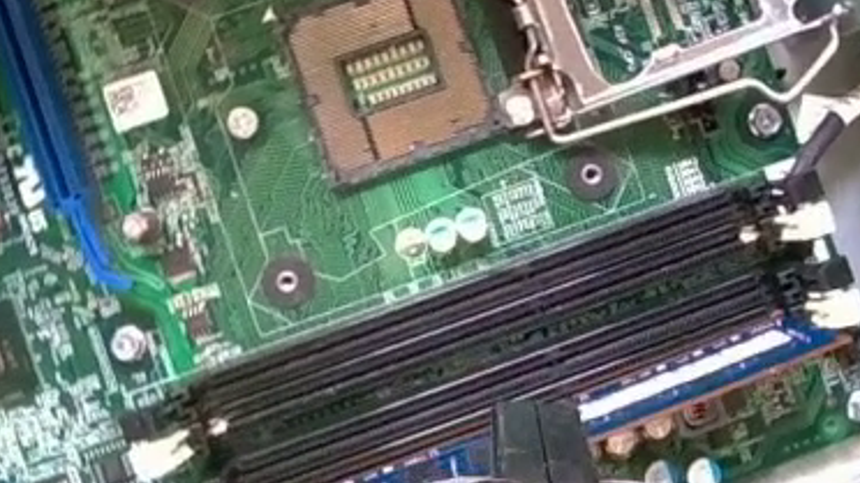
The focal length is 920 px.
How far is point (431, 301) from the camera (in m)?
0.206
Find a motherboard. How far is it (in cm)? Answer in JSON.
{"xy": [264, 283], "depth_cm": 21.0}
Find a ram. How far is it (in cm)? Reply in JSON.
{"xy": [706, 370], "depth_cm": 18.7}
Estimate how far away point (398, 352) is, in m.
0.206
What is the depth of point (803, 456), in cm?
22.1
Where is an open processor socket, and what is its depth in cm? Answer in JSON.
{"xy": [389, 72], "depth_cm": 21.2}
